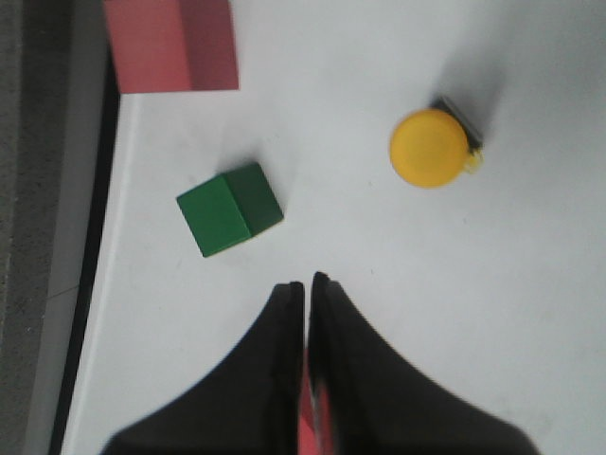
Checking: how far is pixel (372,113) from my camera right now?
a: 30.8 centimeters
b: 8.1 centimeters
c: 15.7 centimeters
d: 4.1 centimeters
a
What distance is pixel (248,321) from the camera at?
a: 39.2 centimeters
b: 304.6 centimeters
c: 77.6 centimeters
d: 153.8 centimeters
a
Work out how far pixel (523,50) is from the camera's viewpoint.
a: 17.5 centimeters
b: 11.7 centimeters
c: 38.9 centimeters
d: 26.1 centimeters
d
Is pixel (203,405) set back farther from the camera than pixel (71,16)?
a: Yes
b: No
b
